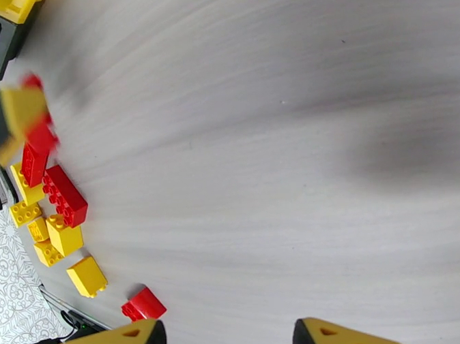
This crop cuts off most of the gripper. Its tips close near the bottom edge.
Relative to the jaws, the side-to-side position of the loose legos @ <64, 238> is 19.1 cm left.
The approach-axis offset between the TCP and the loose legos @ <64, 238> is 16.3 cm.
